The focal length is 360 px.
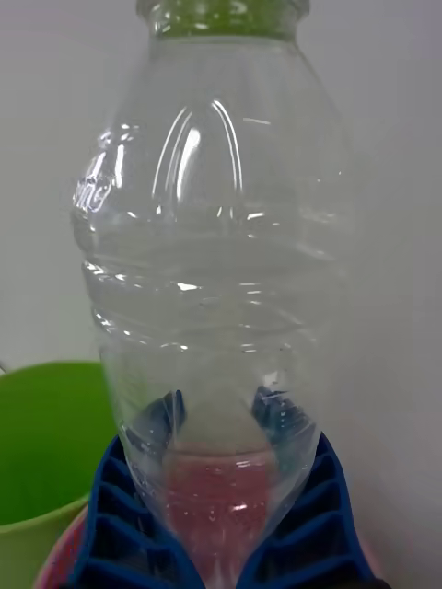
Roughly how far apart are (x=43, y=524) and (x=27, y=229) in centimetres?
41.8

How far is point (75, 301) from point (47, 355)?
138 mm

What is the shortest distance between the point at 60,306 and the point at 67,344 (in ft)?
0.222

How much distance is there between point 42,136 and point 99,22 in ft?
0.472

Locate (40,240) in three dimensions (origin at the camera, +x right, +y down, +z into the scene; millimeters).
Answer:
(-243, -78, 497)

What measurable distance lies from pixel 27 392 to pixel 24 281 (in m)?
0.282

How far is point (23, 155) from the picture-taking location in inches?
18.12

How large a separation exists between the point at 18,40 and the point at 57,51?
1.82 inches

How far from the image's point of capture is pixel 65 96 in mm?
411

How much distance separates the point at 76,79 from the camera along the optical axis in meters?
0.400

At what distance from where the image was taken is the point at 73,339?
0.547 meters

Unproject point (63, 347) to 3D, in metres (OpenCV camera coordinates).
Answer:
(-0.239, 0.078, 0.562)

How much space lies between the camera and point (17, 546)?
0.639 feet

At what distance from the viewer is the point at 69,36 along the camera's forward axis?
1.261 ft

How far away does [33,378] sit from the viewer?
324mm

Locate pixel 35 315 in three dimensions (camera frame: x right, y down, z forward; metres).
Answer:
(-0.285, 0.028, 0.564)

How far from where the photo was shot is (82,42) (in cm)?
38.3

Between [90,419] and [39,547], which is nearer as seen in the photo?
[39,547]

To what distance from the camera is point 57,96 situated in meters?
0.413
